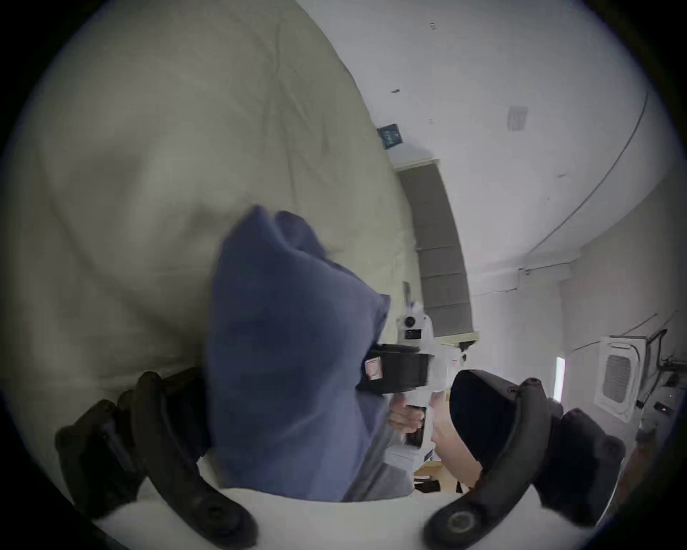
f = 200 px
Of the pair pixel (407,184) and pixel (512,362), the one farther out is pixel (512,362).
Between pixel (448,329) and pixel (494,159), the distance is 53.1 in.
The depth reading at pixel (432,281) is 40.5 in.
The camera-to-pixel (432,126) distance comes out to 36.8 in.
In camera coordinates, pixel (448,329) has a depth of 37.9 in.
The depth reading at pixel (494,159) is 44.0 in.
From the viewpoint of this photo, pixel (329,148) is 8.4 in away.
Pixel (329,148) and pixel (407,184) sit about 45.6 in from each other.
